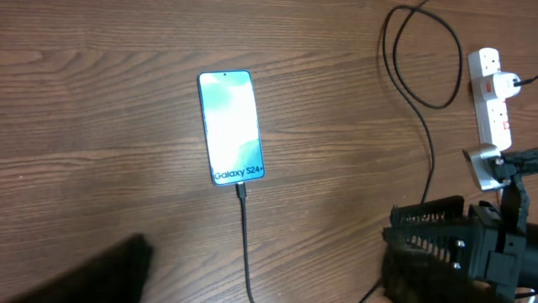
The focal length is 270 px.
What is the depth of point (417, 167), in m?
0.503
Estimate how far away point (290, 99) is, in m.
0.424
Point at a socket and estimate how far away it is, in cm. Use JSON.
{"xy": [484, 59], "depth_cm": 53.6}
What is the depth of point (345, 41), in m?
0.462
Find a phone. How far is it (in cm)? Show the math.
Position in the image: (224, 87)
Edges: (223, 71), (239, 181)
Size in pixels = √((239 - 223)² + (181 - 71)²) = 111 px
Real size ≈ 15.6 cm
Distance from the camera = focal length · real size / size in pixels = 270 · 15.6 / 111 = 37.9 cm
